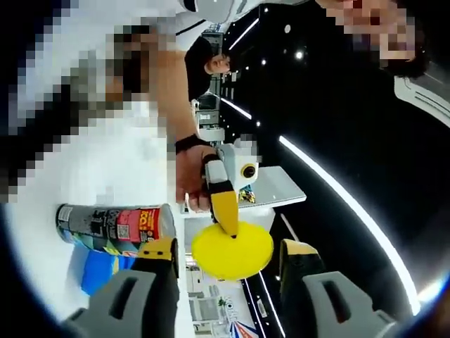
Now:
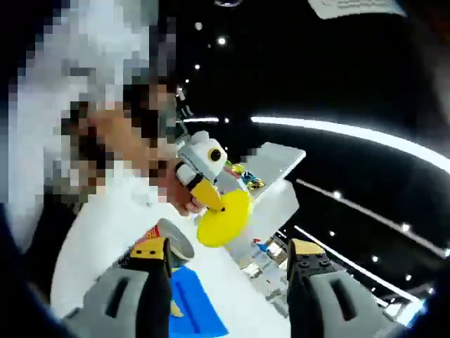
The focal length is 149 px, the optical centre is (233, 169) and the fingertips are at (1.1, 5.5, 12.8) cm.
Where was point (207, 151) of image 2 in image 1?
[245, 163]
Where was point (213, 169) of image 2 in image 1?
[239, 182]
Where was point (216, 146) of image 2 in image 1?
[255, 163]
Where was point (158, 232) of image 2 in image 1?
[157, 218]
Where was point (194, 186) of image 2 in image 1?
[218, 191]
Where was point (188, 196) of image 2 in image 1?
[194, 187]
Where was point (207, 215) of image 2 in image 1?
[212, 229]
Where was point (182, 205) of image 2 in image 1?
[183, 194]
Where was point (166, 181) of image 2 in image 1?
[184, 161]
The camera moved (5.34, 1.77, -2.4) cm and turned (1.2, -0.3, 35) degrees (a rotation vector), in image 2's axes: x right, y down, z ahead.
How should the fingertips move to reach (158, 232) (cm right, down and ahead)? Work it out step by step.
Match in image 1: (157, 218)
Lens distortion: too large to triangulate
Estimated depth ≈ 14.6 cm
Right of the camera ≈ -8.7 cm
Down from the camera ≈ 7.2 cm
From the fingertips = (right, down, depth) − fingertips = (-8.7, 7.2, 14.6) − (1.1, 5.5, 12.8) = (-9.8, 1.7, 1.8) cm
Between the fingers? no
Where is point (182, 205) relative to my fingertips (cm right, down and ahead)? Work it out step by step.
Match in image 1: (183, 194)
Lens distortion: too large to triangulate
Estimated depth ≈ 26.9 cm
Right of the camera ≈ -9.8 cm
Down from the camera ≈ 7.0 cm
From the fingertips = (right, down, depth) − fingertips = (-9.8, 7.0, 26.9) − (1.1, 5.5, 12.8) = (-10.9, 1.5, 14.1) cm
Between the fingers? no
